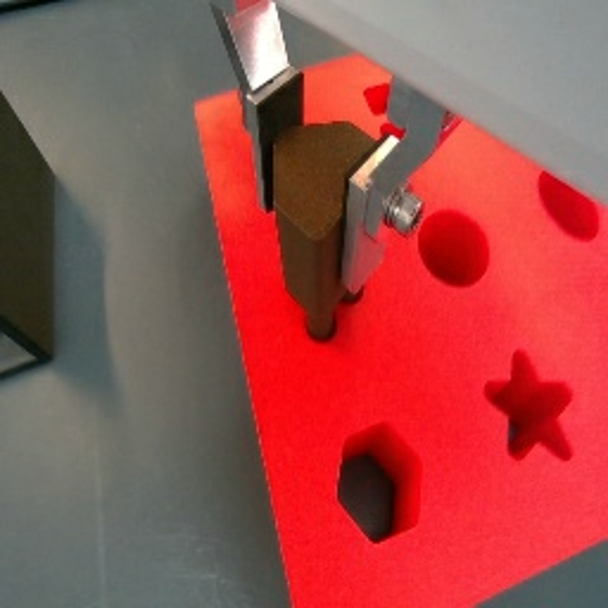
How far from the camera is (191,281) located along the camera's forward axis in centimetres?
23.7

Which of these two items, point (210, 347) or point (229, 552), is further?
point (210, 347)

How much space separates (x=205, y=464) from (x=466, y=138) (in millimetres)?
199

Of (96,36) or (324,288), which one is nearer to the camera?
(324,288)

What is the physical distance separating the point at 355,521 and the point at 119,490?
0.121 m

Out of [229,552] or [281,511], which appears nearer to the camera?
[281,511]

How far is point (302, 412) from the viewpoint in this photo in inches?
6.03

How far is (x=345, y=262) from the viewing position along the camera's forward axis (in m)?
0.132

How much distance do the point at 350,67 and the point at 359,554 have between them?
20.8cm

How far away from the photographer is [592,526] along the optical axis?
0.136 meters

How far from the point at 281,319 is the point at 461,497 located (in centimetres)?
9.1

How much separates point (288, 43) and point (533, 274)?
0.814ft

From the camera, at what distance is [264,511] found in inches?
7.34

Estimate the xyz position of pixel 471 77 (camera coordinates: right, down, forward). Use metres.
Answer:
(0.031, -0.030, 0.065)

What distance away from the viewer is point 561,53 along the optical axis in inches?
2.19

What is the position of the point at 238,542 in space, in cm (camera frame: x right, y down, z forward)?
(-2.9, 8.8, 18.1)

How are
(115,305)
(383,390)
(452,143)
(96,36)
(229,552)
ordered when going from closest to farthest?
(383,390) → (229,552) → (452,143) → (115,305) → (96,36)

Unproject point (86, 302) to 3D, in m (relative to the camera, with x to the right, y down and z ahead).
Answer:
(-0.132, 0.000, 0.231)

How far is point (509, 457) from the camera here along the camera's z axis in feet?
0.478

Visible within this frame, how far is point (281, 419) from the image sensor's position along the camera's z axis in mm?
152

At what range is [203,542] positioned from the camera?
0.595ft

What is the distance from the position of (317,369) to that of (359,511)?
65mm

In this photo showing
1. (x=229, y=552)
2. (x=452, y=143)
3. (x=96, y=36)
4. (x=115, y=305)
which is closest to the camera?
(x=229, y=552)
